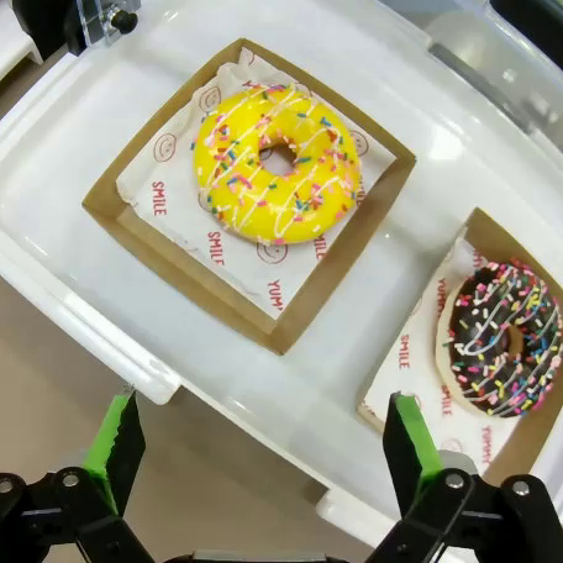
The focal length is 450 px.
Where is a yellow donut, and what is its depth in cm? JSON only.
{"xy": [268, 208], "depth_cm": 22.8}
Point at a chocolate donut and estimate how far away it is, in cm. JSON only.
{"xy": [499, 350], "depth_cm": 22.1}
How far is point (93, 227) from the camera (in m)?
0.246
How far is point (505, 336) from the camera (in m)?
0.229
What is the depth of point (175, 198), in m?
0.251
